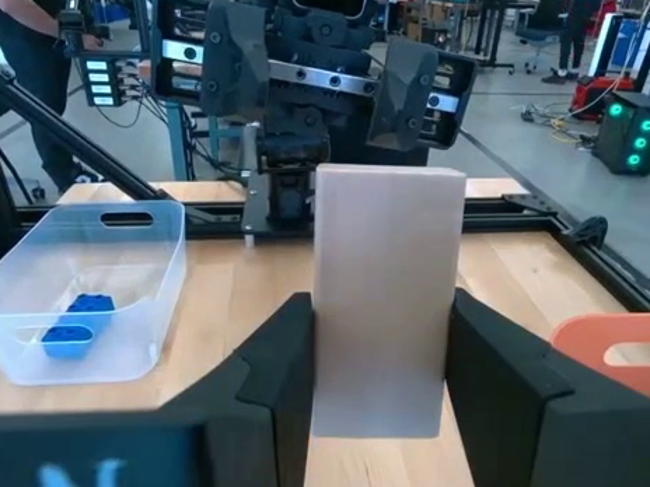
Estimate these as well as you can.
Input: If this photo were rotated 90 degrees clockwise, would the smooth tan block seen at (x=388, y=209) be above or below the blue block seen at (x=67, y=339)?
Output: Below.
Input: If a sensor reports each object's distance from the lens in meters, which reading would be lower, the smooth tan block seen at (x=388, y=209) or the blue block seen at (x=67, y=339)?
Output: The smooth tan block.
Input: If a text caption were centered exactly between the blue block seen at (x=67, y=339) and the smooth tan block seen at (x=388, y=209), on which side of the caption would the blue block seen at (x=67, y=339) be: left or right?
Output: Left.
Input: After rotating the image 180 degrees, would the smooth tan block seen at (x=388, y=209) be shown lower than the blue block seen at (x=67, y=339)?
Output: Yes.
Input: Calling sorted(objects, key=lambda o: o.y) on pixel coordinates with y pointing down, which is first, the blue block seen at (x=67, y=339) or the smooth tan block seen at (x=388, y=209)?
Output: The smooth tan block.
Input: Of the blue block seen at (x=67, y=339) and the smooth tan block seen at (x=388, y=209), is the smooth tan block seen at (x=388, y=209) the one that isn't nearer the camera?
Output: No.
